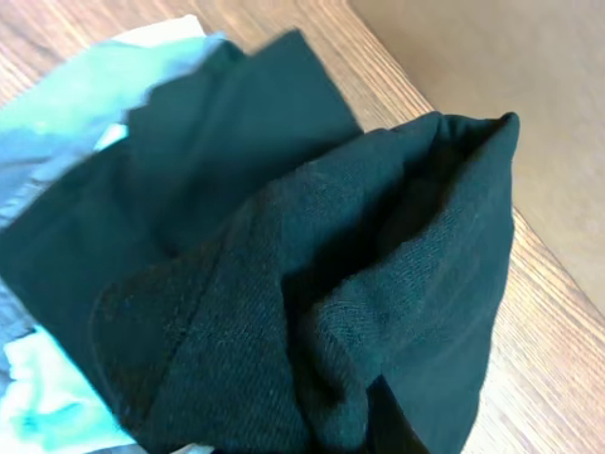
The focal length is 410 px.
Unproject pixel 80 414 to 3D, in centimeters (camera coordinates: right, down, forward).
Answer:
(-12.2, 10.3, 23.1)

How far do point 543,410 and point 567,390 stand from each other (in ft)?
0.126

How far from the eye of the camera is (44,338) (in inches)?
9.27

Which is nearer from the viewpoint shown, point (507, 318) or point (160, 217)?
point (160, 217)

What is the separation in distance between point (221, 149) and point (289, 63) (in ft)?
0.207

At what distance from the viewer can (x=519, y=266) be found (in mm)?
416

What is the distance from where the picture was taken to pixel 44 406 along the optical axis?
23.0 cm

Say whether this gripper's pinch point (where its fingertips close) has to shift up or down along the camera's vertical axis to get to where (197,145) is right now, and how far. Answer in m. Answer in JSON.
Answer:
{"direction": "up", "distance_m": 0.075}

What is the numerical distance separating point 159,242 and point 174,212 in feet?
0.057

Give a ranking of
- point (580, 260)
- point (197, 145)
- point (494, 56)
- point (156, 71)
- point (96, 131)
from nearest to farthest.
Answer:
point (197, 145) → point (96, 131) → point (156, 71) → point (494, 56) → point (580, 260)

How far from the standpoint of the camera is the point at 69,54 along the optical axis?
33.1cm

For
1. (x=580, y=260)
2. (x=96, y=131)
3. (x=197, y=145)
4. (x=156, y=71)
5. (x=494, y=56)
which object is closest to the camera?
(x=197, y=145)

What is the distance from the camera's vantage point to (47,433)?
0.228m

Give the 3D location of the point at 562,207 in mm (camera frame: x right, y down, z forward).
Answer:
(245, -18, 370)

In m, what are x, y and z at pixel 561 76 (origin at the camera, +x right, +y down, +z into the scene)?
(0.191, -0.111, 0.289)

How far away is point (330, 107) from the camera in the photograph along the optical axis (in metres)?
0.229

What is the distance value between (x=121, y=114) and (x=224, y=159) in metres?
0.101

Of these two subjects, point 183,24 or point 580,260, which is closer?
point 183,24

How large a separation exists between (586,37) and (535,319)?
27.5cm

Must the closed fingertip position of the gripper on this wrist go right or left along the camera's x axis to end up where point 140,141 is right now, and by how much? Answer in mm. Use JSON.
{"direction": "left", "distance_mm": 88}

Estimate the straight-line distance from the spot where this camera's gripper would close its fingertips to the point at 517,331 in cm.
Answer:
38.2

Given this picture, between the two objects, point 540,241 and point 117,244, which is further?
point 540,241

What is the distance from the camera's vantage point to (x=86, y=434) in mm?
229

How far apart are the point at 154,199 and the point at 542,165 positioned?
329mm

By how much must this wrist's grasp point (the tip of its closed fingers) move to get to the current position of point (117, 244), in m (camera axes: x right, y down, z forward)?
(-0.099, -0.025, 0.120)

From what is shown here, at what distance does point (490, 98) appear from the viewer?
0.352m

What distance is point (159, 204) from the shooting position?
0.211m
